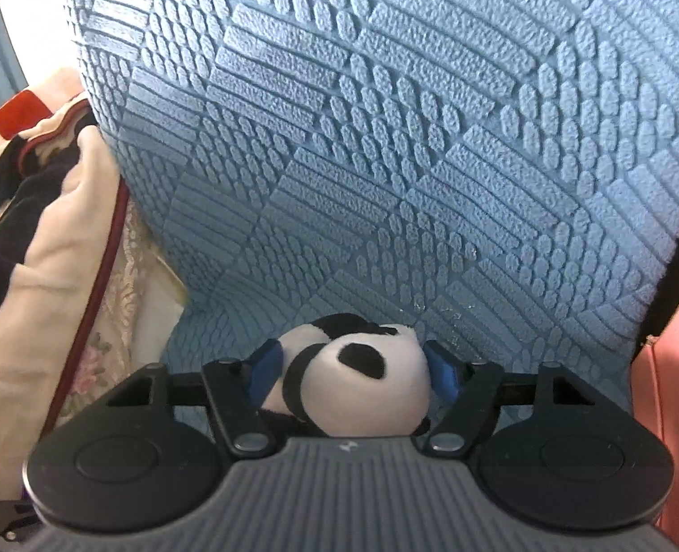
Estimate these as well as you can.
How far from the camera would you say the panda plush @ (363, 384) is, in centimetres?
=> 11.6 cm, roughly.
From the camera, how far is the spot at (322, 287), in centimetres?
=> The camera is 21.8 cm from the spot at (322, 287).
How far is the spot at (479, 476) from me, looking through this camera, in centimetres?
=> The camera is 4.6 cm from the spot at (479, 476).
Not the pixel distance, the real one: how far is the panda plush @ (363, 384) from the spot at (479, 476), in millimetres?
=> I get 71 mm.
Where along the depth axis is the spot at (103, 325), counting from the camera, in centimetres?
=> It's about 20.9 cm away.
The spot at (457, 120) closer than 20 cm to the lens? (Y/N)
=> Y
